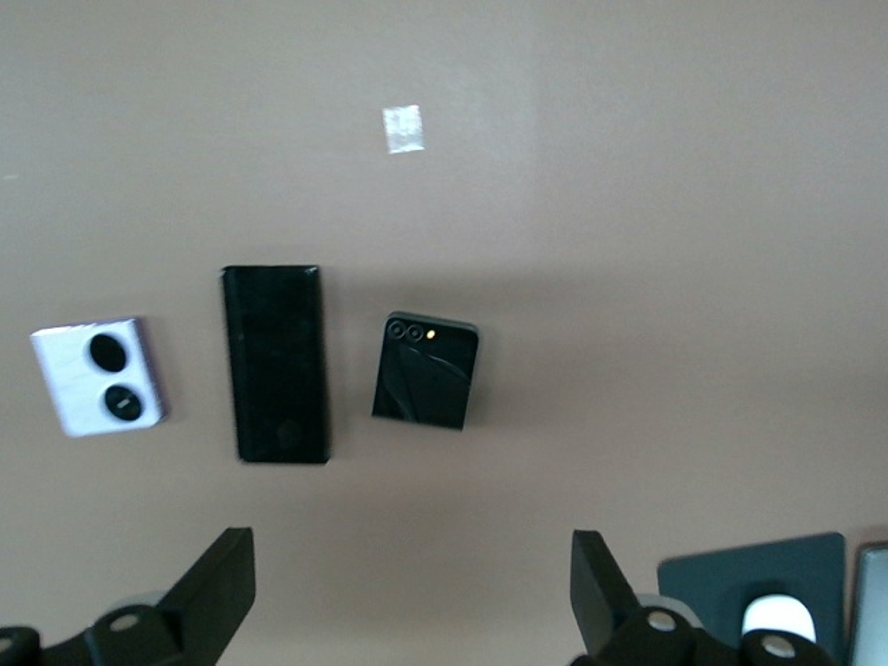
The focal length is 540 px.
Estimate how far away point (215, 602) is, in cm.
12.5
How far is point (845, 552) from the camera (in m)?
0.46
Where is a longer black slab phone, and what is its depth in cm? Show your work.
Location: (272, 301)
Opposite edges: (271, 267), (281, 462)
Size in the image = √((281 - 271)² + (462 - 267)²) = 195 px
Real size ≈ 15.5 cm
Distance = focal length × real size / size in the image = 540 × 15.5 / 195 = 42.9 cm
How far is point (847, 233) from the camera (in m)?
0.39
